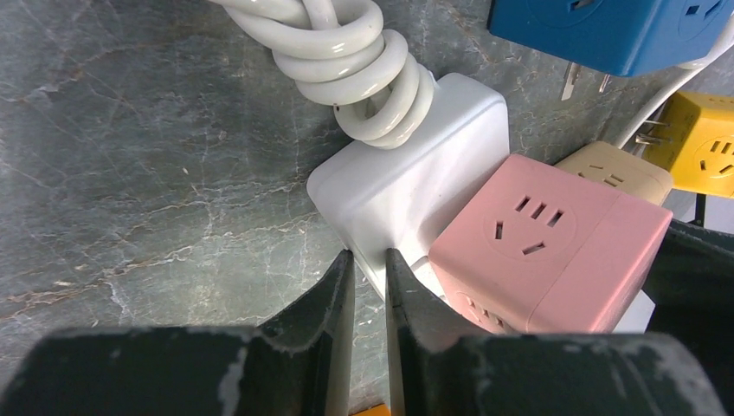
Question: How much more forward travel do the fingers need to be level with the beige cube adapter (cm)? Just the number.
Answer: 8.9

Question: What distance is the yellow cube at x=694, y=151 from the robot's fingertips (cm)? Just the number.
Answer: 25.5

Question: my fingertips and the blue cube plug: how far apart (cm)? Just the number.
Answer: 11.1

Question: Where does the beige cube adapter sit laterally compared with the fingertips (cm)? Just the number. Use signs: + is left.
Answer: -14.7

